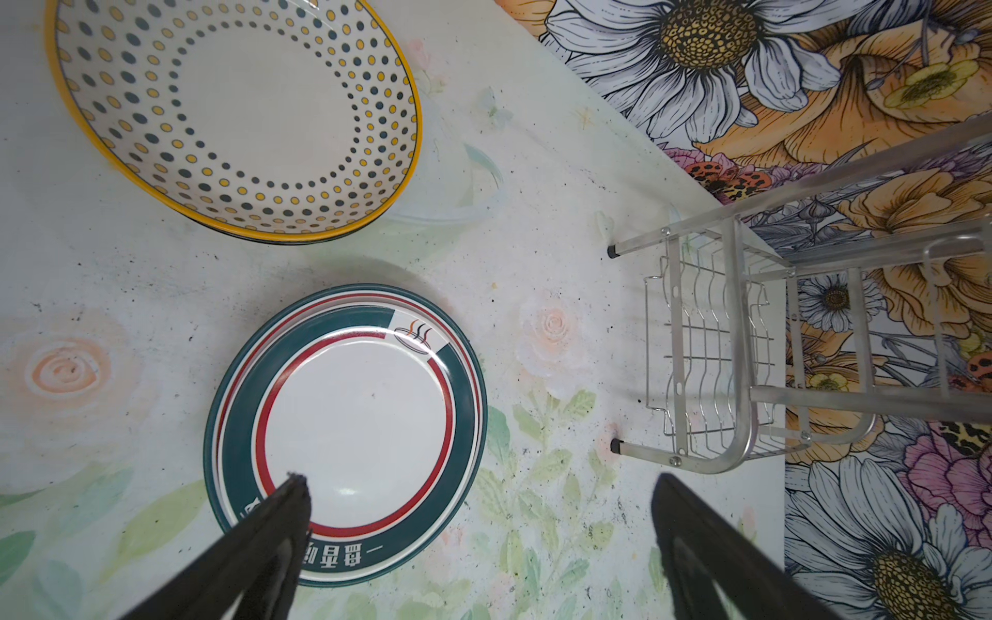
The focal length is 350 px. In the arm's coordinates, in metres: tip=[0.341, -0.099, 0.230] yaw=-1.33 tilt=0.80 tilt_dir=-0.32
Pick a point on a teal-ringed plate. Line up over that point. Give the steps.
Teal-ringed plate: at (359, 429)
Where the gripper would land: (351, 415)
Error right in the image ≈ 0.007 m
Error up in the image ≈ -0.011 m
Image right, in the arm's axes = (cos(yaw), sin(yaw)) = (cos(-1.33), sin(-1.33)) = (0.238, -0.971)
Image up, in the arm's axes = (-sin(yaw), cos(yaw)) = (0.971, 0.238)
Move = error right * image right + error up * image up = 0.007 * (0.238, -0.971) + (-0.011) * (0.971, 0.238) = (-0.009, -0.009) m
Target = tip + move = (0.341, -0.099) + (-0.009, -0.009) = (0.332, -0.108) m
Distance to move = sqrt((-0.009)^2 + (-0.009)^2) = 0.013 m
Lined up already (within 0.02 m)? 0.013 < 0.02, so yes
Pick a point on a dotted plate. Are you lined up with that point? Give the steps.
Dotted plate: at (242, 107)
Where the gripper would land: (351, 415)
Error right in the image ≈ -0.090 m
Error up in the image ≈ 0.202 m
Image right, in the arm's axes = (cos(yaw), sin(yaw)) = (cos(-1.33), sin(-1.33)) = (0.238, -0.971)
Image up, in the arm's axes = (-sin(yaw), cos(yaw)) = (0.971, 0.238)
Move = error right * image right + error up * image up = -0.090 * (0.238, -0.971) + 0.202 * (0.971, 0.238) = (0.175, 0.135) m
Target = tip + move = (0.341, -0.099) + (0.175, 0.135) = (0.516, 0.036) m
Distance to move = sqrt(0.175^2 + 0.135^2) = 0.221 m
Lined up (within 0.02 m)? 0.221 >= 0.02, so no
